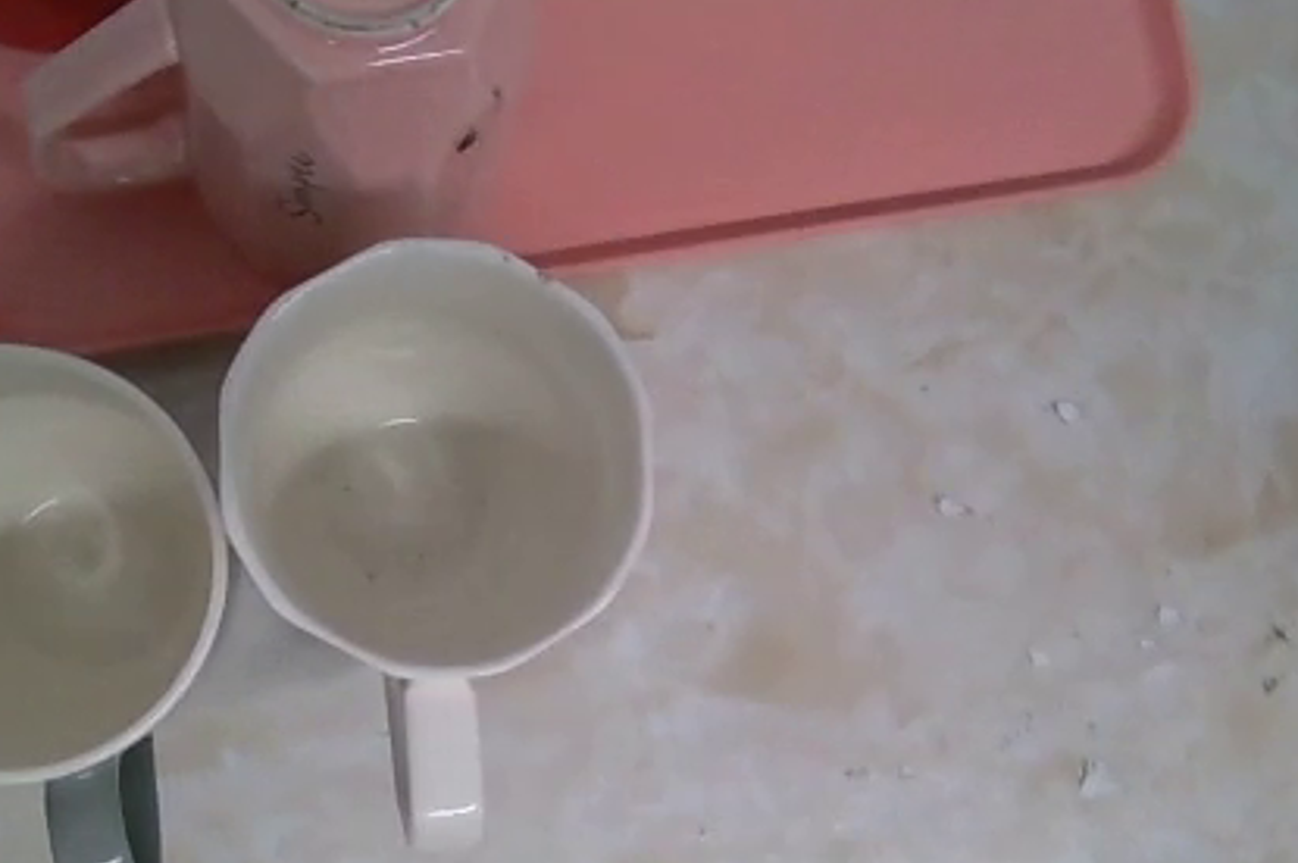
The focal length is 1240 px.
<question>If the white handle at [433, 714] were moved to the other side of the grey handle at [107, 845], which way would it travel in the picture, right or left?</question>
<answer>left</answer>
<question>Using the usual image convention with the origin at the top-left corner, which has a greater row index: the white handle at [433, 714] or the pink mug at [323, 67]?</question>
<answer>the white handle</answer>
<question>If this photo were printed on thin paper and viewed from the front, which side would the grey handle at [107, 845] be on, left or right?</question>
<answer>left</answer>
